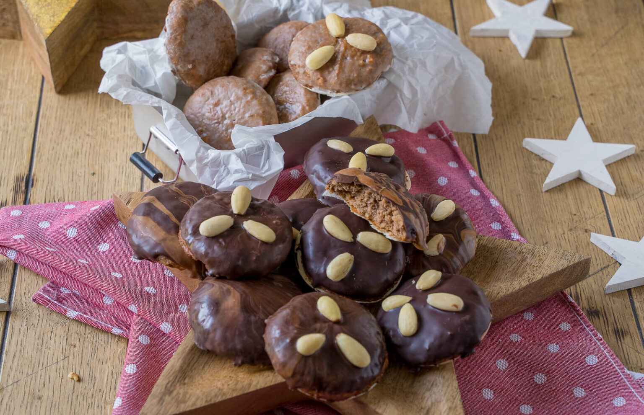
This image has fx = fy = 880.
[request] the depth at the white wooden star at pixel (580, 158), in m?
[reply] Close to 0.719 m.
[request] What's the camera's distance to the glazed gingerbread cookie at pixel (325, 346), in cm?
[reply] I'd estimate 46.3 cm.
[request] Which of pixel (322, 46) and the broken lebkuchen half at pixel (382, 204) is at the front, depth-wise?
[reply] The broken lebkuchen half at pixel (382, 204), by the look of it.
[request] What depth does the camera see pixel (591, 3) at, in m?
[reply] Looks like 0.880 m.
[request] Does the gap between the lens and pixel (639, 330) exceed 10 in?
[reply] yes
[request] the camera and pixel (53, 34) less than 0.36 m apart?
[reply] no
